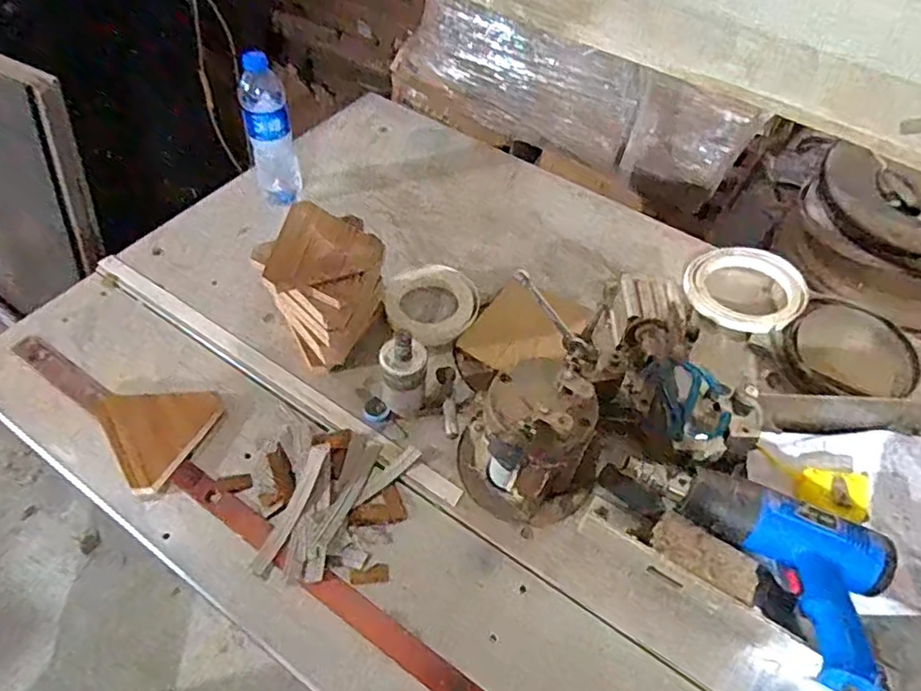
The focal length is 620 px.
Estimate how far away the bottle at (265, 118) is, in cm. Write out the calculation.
Opposite edges: (251, 50), (286, 207)
Physical span ≈ 24.7 cm
Span in pixels = √((286 - 251)² + (207 - 50)²) = 161 px
Distance = focal length × physical span / span in pixels = 620 × 24.7 / 161 = 95.1 cm
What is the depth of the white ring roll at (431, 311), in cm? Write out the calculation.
Opposite edges: (383, 301), (480, 301)
Physical span ≈ 14.2 cm
Span in pixels = 480 - 383 = 97 px
Distance = focal length × physical span / span in pixels = 620 × 14.2 / 97 = 90.8 cm
